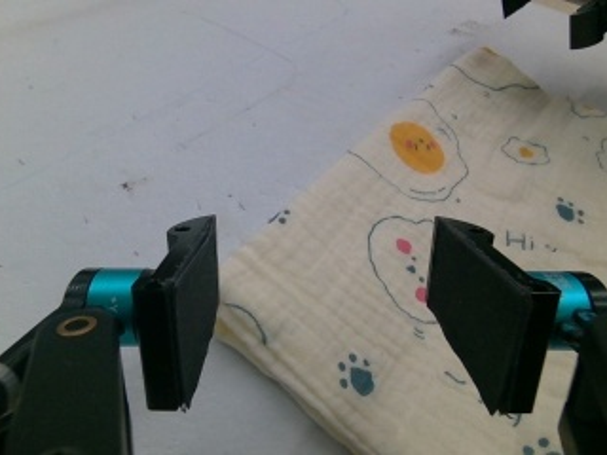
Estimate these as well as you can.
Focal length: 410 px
**What distance is the spot at (x=4, y=385) from the camera at in mm? No need to be exact.**
59

**What distance is the spot at (x=73, y=237) from the camera at in mm? No need to be exact.**
179

**What distance is the spot at (x=238, y=152) from the camera at in mm? No need to be exact.**
234

**What distance is the spot at (x=416, y=167) from the camera at in mm? No need to be exact.**
231

**What distance is the spot at (x=587, y=201) from the camera at in mm? No need to be exact.**
248

**What distance is the spot at (x=200, y=127) from the camera at in mm? No need to be exact.**
244

**Estimate the camera's range to the spot at (x=592, y=54). (Unit: mm) No need to be exact.**
399

**Give an estimate of the distance between the spot at (x=73, y=237) and the spot at (x=587, y=201). (Unit: mm) No need to be exact.**
279

